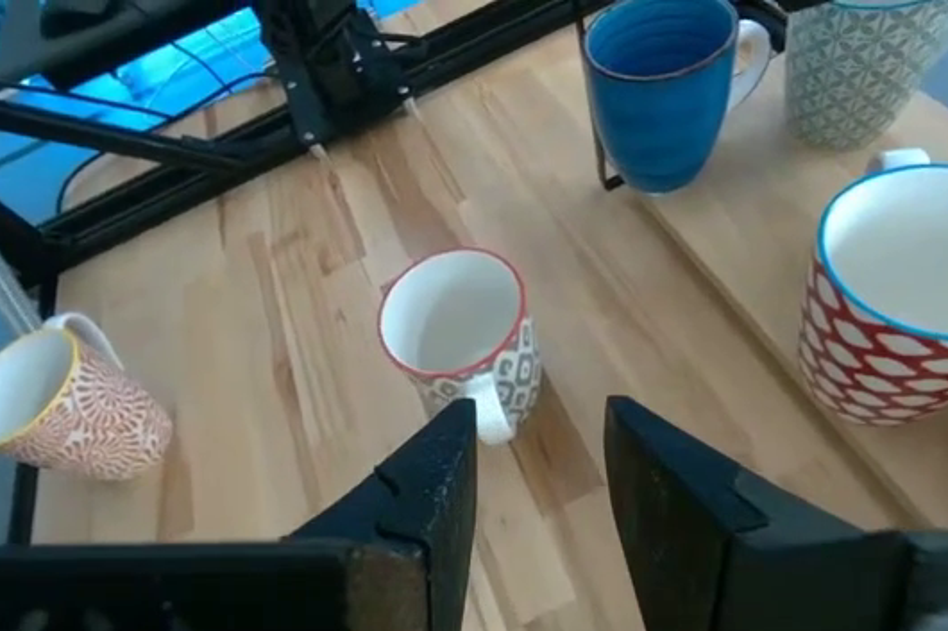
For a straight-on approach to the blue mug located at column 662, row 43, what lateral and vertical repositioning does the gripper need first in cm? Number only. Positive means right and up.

[+10.1, +9.3]

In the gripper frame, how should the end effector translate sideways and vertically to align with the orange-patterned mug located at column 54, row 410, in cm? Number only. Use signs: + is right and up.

[-28.2, -12.2]

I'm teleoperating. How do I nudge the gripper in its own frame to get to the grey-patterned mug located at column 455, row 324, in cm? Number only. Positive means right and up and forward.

[-3.2, -7.3, +24.5]

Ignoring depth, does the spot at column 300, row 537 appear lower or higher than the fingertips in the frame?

lower

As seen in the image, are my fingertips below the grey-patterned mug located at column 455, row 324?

yes

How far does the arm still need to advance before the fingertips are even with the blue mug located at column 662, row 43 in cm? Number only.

31.4

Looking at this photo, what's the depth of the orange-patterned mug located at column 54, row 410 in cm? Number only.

35.9

